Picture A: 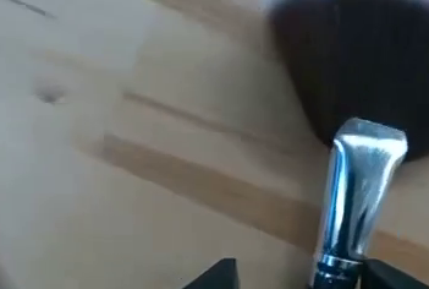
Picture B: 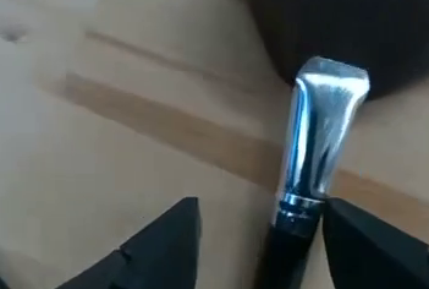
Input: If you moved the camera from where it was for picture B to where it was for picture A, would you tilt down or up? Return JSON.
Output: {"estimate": "up"}
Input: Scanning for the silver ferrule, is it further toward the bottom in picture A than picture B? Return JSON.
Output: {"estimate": "yes"}
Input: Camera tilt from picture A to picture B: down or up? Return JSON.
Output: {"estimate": "down"}
